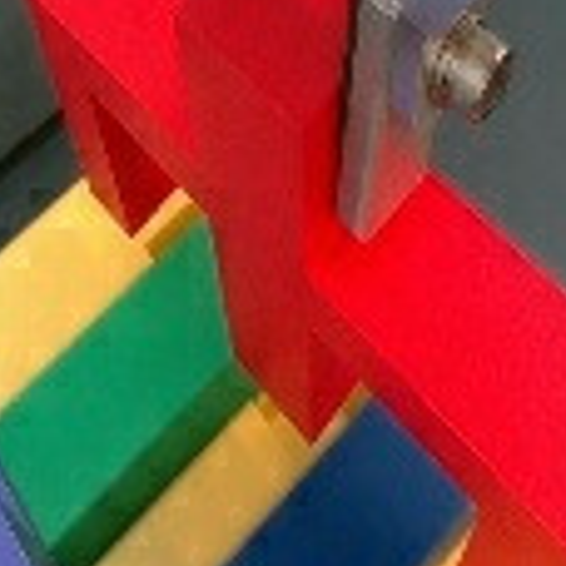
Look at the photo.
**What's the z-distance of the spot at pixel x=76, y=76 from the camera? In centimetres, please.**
18.8 cm from the camera.

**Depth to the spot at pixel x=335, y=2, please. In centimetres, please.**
12.9 cm from the camera.

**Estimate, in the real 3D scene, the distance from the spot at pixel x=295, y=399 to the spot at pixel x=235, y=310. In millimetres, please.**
That's roughly 22 mm.

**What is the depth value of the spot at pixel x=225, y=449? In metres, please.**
Close to 0.259 m.

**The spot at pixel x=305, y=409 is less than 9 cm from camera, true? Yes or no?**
No

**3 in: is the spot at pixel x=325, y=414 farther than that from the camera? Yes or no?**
Yes

